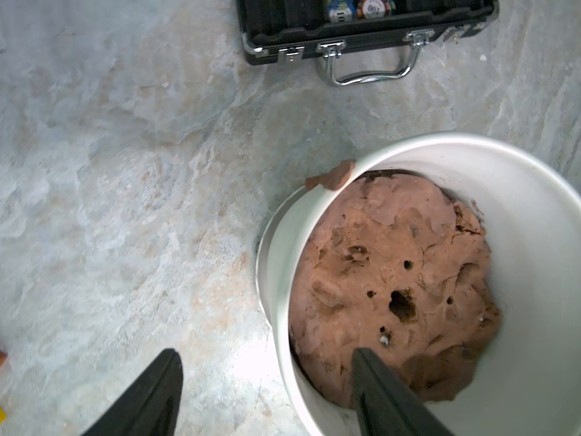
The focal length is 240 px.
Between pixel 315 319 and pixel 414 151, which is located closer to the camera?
pixel 414 151

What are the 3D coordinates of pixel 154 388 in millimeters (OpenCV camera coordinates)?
(-41, 48, 69)

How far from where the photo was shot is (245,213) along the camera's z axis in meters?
0.29

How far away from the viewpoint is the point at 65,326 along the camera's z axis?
0.858ft

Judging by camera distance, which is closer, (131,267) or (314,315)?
(314,315)

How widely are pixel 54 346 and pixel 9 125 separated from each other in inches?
9.81

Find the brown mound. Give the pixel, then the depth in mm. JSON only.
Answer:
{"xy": [394, 263], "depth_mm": 200}

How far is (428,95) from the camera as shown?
331mm

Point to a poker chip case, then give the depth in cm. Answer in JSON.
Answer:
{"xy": [356, 38], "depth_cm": 28.5}

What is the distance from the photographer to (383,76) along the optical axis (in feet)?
1.04

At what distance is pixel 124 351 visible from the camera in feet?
0.89

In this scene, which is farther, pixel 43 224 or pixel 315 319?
pixel 43 224

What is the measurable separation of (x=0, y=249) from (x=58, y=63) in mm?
216

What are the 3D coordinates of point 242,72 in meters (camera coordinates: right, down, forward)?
(-0.060, -0.167, 0.297)

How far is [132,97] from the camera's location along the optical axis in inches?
10.91

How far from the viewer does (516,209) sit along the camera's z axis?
0.18 meters

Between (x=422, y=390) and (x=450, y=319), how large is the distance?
0.189 ft

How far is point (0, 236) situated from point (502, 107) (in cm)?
63.8

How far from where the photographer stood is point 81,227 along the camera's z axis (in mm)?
266
